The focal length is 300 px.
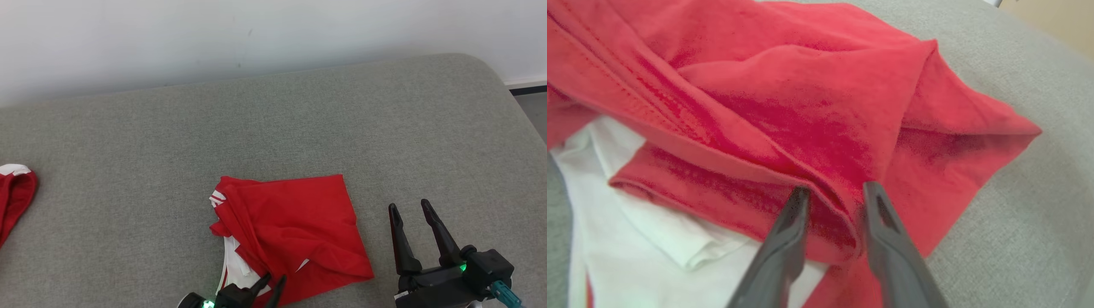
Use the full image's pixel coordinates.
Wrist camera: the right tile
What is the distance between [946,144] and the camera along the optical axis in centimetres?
16.0

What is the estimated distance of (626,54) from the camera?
122 millimetres

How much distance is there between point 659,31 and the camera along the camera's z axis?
0.130 meters

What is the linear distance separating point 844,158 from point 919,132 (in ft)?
0.205

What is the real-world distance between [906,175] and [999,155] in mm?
64

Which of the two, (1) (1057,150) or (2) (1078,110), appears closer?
(1) (1057,150)

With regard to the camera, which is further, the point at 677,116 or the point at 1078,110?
the point at 1078,110

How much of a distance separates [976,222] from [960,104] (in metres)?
0.060

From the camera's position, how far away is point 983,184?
155 mm

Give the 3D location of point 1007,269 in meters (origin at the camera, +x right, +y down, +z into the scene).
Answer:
(0.089, 0.055, 0.129)

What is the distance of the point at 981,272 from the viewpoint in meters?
0.124

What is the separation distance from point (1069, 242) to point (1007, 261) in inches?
2.12

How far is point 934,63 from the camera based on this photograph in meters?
0.139

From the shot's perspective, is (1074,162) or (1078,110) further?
(1078,110)

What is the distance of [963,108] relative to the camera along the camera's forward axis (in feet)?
0.469

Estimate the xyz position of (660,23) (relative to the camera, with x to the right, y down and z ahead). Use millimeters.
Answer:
(-69, -56, 132)

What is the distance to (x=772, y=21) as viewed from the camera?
15.1 cm
